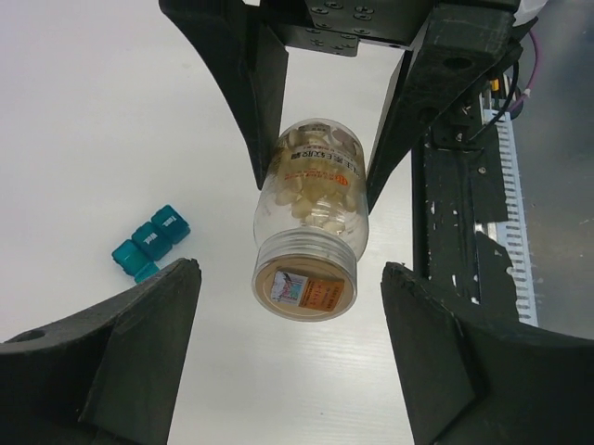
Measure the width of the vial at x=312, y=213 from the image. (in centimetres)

Best guess: 4.9 cm.

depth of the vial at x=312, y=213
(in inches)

5.6 in from the camera.

